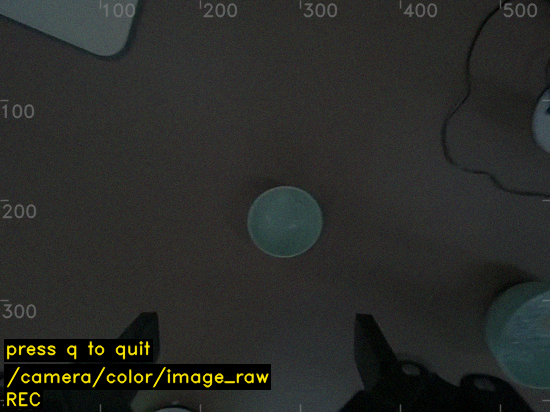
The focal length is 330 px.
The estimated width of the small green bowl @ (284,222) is 12.7 cm.
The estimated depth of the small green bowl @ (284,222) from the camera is 58.7 cm.
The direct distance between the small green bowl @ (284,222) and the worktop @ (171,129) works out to 24.9 cm.
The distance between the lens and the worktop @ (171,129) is 55.5 cm.
